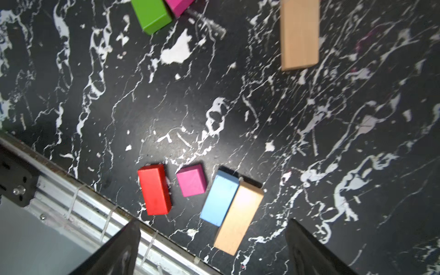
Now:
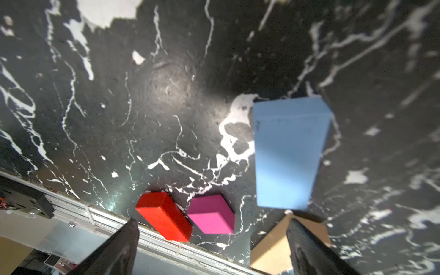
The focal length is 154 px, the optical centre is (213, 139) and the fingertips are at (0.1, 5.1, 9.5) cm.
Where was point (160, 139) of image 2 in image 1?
[173, 119]
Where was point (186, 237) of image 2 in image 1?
[167, 212]
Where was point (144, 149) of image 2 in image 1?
[161, 125]
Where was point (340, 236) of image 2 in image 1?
[273, 202]
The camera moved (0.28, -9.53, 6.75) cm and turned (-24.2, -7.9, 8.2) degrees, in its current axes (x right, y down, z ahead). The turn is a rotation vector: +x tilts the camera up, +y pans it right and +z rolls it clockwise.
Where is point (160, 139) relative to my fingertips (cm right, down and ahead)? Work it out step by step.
Same point in image 1: (173, 119)
Lens distortion: small
With the camera's turn undone = (173, 119) rotated by (24.2, 7.9, -8.2) degrees = (183, 52)
Shift in y = 52 - 139 = -87 px
Pixels from centre = 52 - 139 = -87 px
Depth = (focal length × move down - pixels from centre × move ahead) / shift = (154 × (-9.53) - (-87) × 6.75) / (-87) = (-1467.62 - (-587.25)) / (-87) = -880.37 / (-87) = 10.1 cm
Right of the camera = (x - centre x) × depth / focal length = (160 - 213) × 10.1 / 154 = -3.5 cm
Down from the camera = (y - centre y) × depth / focal length = (139 - 139) × 10.1 / 154 = 0.0 cm
Offset = (right, down, depth) - fingertips = (-3.5, 0.0, 10.1) - (0.1, 5.1, 9.5) = (-3.6, -5.1, 0.6) cm
Between the fingers? no
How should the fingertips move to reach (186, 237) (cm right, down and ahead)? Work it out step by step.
Same point in image 1: (167, 212)
Lens distortion: small
With the camera's turn undone = (167, 212) rotated by (24.2, 7.9, -8.2) degrees = (198, 145)
Shift in y = 145 - 237 = -92 px
Pixels from centre = 145 - 139 = 6 px
Depth = (focal length × move down - pixels from centre × move ahead) / shift = (154 × (-9.53) - 6 × 6.75) / (-92) = (-1467.62 - 40.5) / (-92) = -1508.12 / (-92) = 16.4 cm
Right of the camera ≈ -2.9 cm
Down from the camera ≈ 9.7 cm
Offset = (right, down, depth) - fingertips = (-2.9, 9.7, 16.4) - (0.1, 5.1, 9.5) = (-3.0, 4.6, 6.9) cm
Between the fingers? no
